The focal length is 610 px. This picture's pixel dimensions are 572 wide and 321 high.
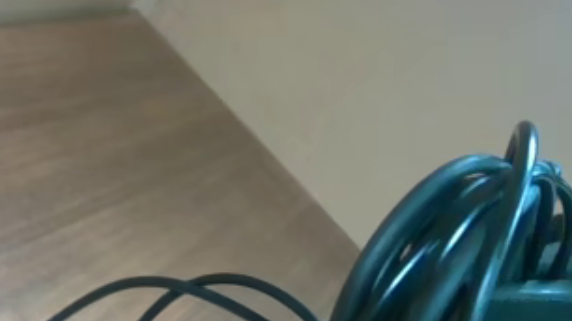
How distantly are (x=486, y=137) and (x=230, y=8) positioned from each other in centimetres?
39.3

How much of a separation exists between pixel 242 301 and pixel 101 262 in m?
0.16

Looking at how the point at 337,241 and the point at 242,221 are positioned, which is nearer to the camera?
the point at 242,221

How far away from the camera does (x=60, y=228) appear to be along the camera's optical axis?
581 millimetres

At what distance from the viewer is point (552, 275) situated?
162 millimetres

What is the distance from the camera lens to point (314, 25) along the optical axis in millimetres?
828

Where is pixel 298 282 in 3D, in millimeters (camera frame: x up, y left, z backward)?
(-153, -16, -745)

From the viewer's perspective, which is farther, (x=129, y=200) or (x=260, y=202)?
(x=260, y=202)

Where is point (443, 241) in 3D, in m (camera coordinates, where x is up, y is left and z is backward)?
(-0.018, -0.034, -0.128)

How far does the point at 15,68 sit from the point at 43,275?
0.27 meters

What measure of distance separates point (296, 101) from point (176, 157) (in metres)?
0.20

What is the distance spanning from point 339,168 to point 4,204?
0.45 metres

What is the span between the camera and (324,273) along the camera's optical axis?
79.3 centimetres

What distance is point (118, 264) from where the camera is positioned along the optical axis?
59.5cm

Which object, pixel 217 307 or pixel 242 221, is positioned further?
pixel 242 221

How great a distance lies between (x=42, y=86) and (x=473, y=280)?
654mm

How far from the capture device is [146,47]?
0.88m

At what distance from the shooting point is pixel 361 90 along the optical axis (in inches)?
32.44

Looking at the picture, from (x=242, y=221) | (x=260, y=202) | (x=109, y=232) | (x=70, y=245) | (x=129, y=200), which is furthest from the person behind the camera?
(x=260, y=202)

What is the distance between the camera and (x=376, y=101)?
32.22 inches

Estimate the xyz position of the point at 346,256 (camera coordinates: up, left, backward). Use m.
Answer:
(-0.137, -0.087, -0.848)

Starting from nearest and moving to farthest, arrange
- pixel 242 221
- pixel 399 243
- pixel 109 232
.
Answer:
1. pixel 399 243
2. pixel 109 232
3. pixel 242 221

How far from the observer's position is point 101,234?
1.993 feet
